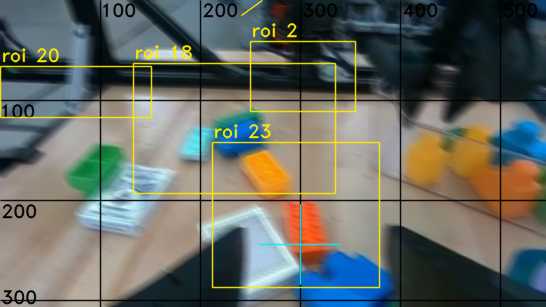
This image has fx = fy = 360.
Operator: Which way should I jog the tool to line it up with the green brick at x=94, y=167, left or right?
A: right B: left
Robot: B
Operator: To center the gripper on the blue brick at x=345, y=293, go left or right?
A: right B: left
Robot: A
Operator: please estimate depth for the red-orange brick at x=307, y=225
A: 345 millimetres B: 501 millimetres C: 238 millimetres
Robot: A
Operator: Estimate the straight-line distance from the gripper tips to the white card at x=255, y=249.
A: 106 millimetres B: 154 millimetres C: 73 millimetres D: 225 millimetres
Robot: D
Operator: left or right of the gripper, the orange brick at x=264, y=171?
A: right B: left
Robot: B
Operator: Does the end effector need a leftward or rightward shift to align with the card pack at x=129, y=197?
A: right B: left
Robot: B
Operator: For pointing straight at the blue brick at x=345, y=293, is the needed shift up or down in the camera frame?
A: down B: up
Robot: A
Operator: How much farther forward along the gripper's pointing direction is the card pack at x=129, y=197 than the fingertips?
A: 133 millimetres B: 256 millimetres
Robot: B
